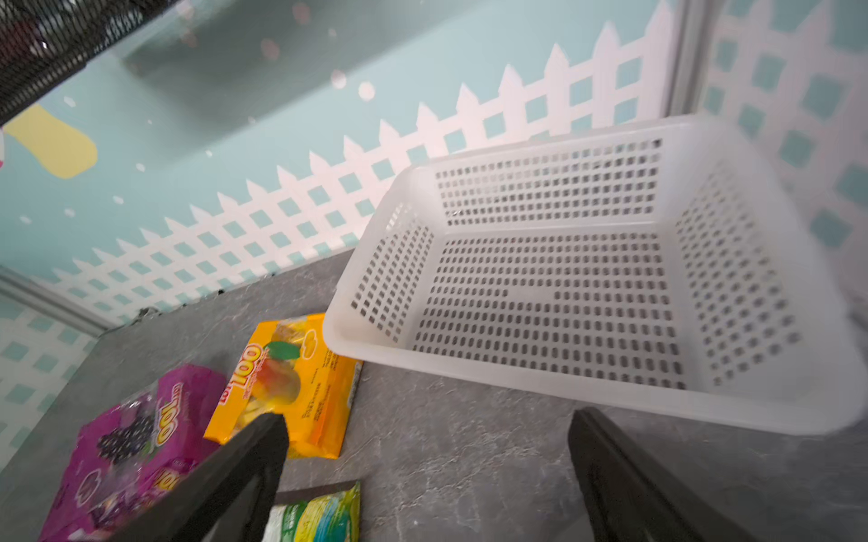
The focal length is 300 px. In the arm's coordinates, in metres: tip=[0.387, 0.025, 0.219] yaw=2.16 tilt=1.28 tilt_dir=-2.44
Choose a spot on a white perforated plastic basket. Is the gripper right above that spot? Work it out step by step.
White perforated plastic basket: at (607, 266)
Where the gripper would land: (526, 531)
Error right in the image ≈ 0.138 m
Error up in the image ≈ 0.212 m
Image right, in the arm's axes = (cos(yaw), sin(yaw)) = (cos(2.16), sin(2.16)) = (-0.556, 0.831)
Image up, in the arm's axes = (-sin(yaw), cos(yaw)) = (-0.831, -0.556)
Move = error right × image right + error up × image up = 0.138 × (-0.556, 0.831) + 0.212 × (-0.831, -0.556) = (-0.253, -0.003) m
New position = tip + move = (0.387, 0.025) + (-0.253, -0.003) = (0.134, 0.022) m
Distance to move = √((-0.253)² + (-0.003)²) = 0.253 m
Lined up (within 0.02 m)? 0.253 ≥ 0.02, so no
